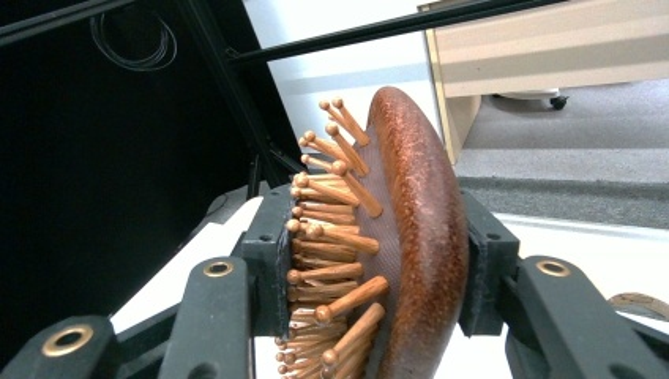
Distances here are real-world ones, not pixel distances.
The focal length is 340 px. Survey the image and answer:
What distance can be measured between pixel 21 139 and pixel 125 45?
45.5cm

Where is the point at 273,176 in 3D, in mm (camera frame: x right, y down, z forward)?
(-274, -60, 1577)

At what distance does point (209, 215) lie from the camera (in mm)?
1588

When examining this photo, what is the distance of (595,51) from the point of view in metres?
1.02

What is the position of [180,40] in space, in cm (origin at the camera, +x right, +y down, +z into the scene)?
(-59.8, -58.2, 133.3)

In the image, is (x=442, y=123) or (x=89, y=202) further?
(x=442, y=123)

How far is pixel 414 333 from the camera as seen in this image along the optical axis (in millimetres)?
66

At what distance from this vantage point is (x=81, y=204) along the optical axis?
1153 mm

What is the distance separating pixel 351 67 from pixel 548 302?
144.6cm

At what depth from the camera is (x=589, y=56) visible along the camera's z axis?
3.392ft

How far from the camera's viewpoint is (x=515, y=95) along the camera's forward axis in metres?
1.65

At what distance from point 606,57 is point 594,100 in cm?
65.7

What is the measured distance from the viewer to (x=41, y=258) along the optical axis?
108.1 cm

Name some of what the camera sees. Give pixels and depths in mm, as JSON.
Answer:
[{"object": "hairbrush", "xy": [411, 237], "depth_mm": 68}]

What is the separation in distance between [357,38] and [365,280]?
3.363 ft

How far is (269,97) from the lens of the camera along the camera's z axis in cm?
140.8

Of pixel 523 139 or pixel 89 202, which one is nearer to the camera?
pixel 89 202

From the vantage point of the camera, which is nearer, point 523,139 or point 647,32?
point 647,32
